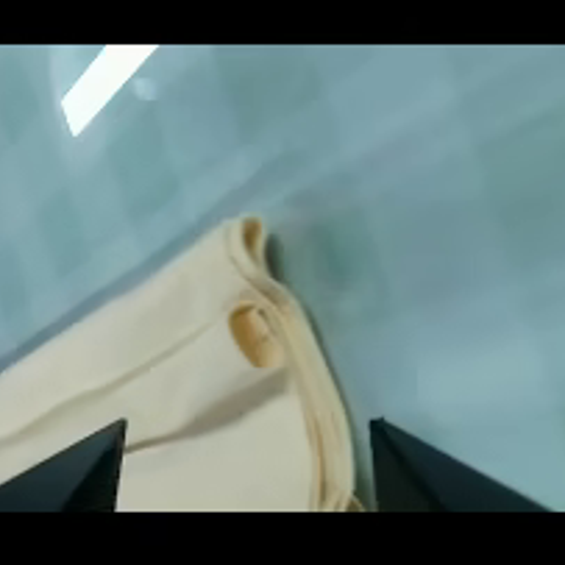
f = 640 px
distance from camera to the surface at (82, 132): 0.326 meters.
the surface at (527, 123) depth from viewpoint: 0.187 meters.
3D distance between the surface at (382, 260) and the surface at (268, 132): 0.068 meters.
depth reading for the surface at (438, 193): 0.208 meters.
